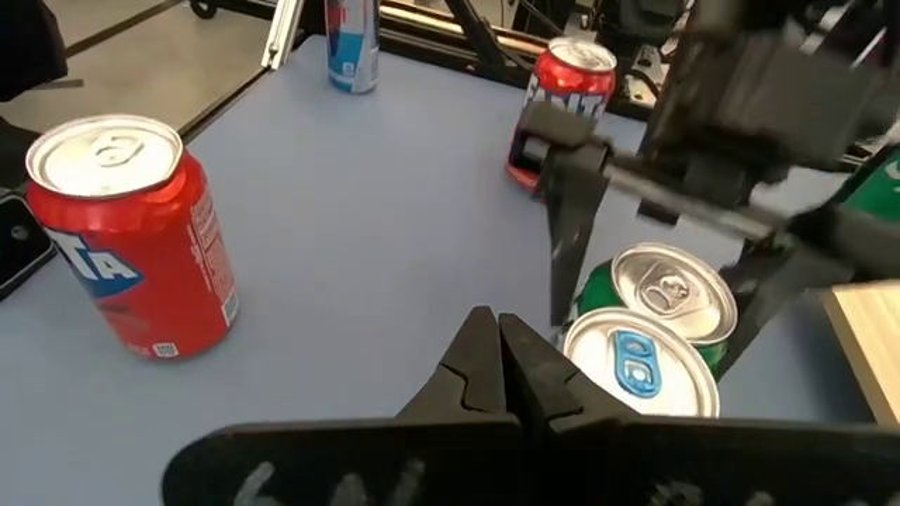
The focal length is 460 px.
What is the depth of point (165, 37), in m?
2.26
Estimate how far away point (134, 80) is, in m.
1.96
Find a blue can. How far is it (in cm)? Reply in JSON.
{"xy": [640, 368], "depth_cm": 14.7}
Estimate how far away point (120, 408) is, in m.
0.23
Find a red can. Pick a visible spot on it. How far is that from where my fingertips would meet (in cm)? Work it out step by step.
Where the fingertips would meet: at (501, 333), depth ~ 10.9 cm
Red can: at (128, 232), depth ~ 18.3 cm
Forward = object depth - fingertip depth = 18.3 - 10.9 = 7.4 cm
Right of the fingertips ~ -14.4 cm
Down from the fingertips ~ -2.8 cm
Distance = sqrt(forward**2 + right**2 + down**2) = sqrt(7.4**2 + (-14.4)**2 + (-2.8)**2) = 16.4 cm
